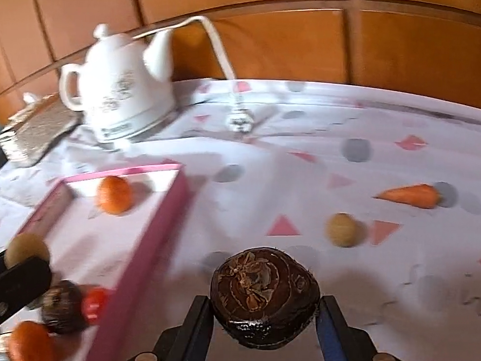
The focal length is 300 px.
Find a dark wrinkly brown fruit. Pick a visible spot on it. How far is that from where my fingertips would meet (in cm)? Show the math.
Where the fingertips would meet: at (265, 305), depth ≈ 12.9 cm
Dark wrinkly brown fruit: at (263, 294), depth ≈ 10.9 cm
Ahead = object depth − fingertip depth = 10.9 − 12.9 = -2.0 cm
Right of the fingertips ≈ -0.1 cm
Down from the fingertips ≈ -1.0 cm
Total distance = √(ahead² + right² + down²) = √((-2.0)² + (-0.1)² + (-1.0)²) = 2.2 cm
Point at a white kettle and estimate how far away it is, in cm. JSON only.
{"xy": [125, 88], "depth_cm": 36.2}
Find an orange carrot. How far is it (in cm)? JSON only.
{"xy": [420, 196], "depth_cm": 23.7}
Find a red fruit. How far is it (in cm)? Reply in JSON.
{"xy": [95, 299], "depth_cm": 18.1}
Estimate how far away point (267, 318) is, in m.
0.103
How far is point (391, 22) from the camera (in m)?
0.309
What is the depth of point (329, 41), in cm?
36.6
